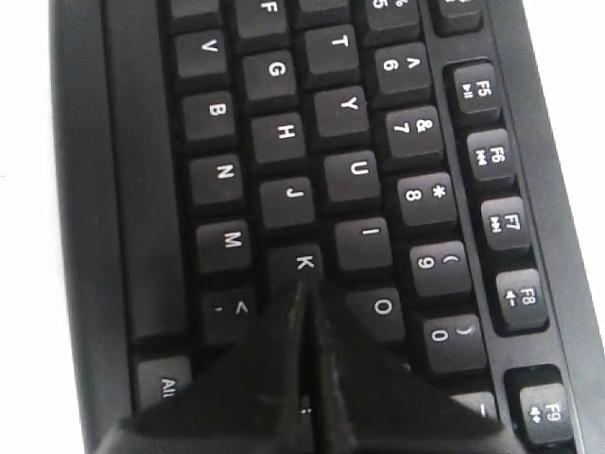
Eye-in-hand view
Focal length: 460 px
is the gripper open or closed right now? it looks closed
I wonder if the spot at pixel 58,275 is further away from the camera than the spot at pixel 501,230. yes
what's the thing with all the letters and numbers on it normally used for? typing on a computer
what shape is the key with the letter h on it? it's roughly square with rounded corners.
